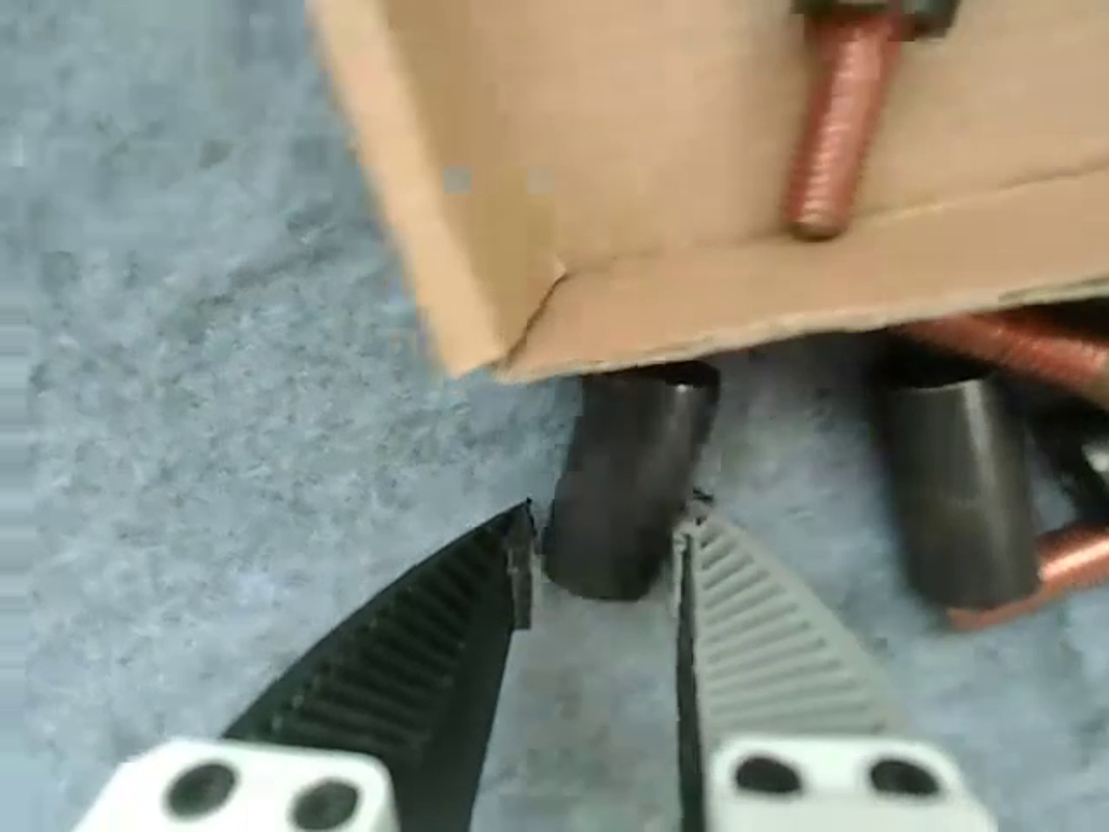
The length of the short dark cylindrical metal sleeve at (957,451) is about 3.6 cm.
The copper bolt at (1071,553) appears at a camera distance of 11.4 cm.
